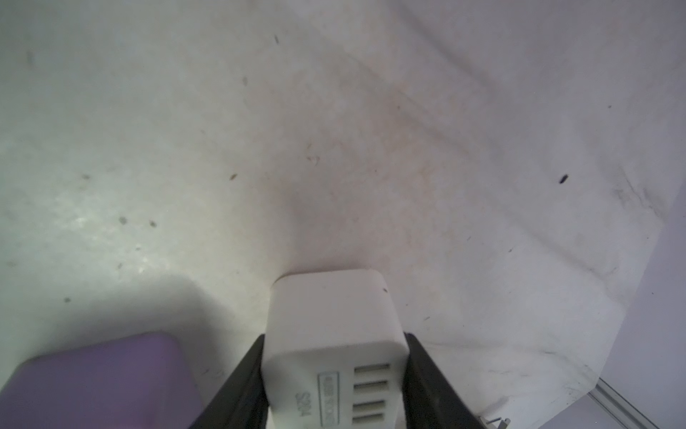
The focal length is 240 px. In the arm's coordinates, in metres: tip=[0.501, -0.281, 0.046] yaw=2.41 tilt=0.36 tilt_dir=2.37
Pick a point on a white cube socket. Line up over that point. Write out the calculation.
White cube socket: pixel (331, 326)
Spot straight below the gripper: (338, 347)
Error right in the picture ≈ -0.005 m
Error up in the picture ≈ 0.021 m
Picture right, in the arm's axes = (cos(yaw), sin(yaw)) = (cos(2.41), sin(2.41)) = (-0.744, 0.668)
Picture up, in the arm's axes = (-sin(yaw), cos(yaw)) = (-0.668, -0.744)
Move = error right · picture right + error up · picture up = -0.005 · (-0.744, 0.668) + 0.021 · (-0.668, -0.744) = (-0.010, -0.019) m
Goal = tip + move = (0.501, -0.281) + (-0.010, -0.019) = (0.491, -0.300) m
Length of the move = √((-0.010)² + (-0.019)²) = 0.021 m
Lined up before the move (within 0.02 m)? 0.021 ≥ 0.02, so no
